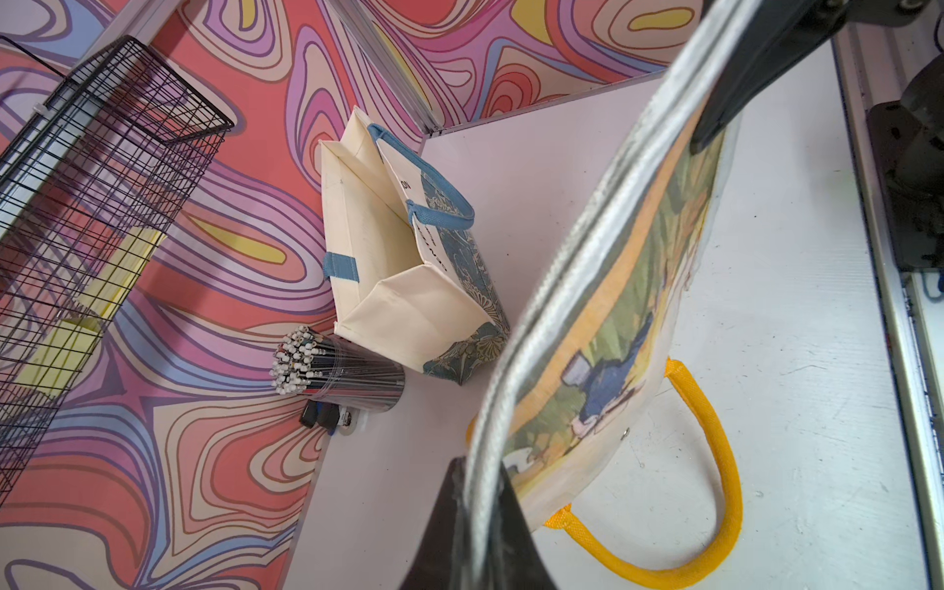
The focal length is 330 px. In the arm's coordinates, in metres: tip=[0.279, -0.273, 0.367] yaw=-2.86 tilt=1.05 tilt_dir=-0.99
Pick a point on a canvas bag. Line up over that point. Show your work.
Canvas bag: pixel (418, 306)
Where the gripper would land: (620, 485)
Gap right in the picture: about -0.149 m
Gap up in the picture: about 0.157 m
Picture right, in the arm's axes = (cos(yaw), sin(yaw)) = (cos(-2.86), sin(-2.86)) = (-0.961, -0.278)
Picture up, in the arm's axes = (-sin(yaw), cos(yaw)) = (0.278, -0.961)
Move = gap right * picture right + gap up * picture up = -0.149 * (-0.961, -0.278) + 0.157 * (0.278, -0.961) = (0.187, -0.109) m
Target = tip + move = (0.279, -0.273) + (0.187, -0.109) = (0.466, -0.382) m
Distance to move = sqrt(0.187^2 + (-0.109)^2) = 0.216 m
Already lined up (within 0.02 m)? 0.216 >= 0.02, so no
